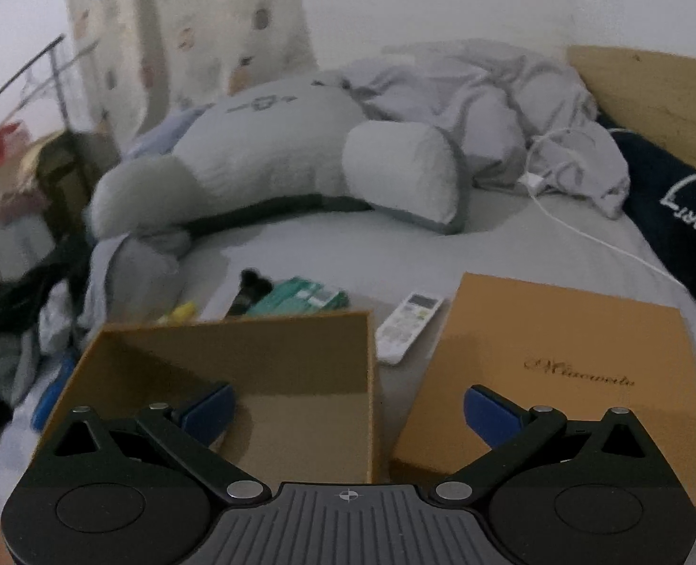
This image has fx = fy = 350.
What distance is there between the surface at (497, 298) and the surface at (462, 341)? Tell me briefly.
Looks like 7.6 cm.
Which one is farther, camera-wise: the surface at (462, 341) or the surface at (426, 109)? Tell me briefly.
That would be the surface at (426, 109).
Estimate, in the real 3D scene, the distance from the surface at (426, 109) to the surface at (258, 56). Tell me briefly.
They're about 75.2 cm apart.
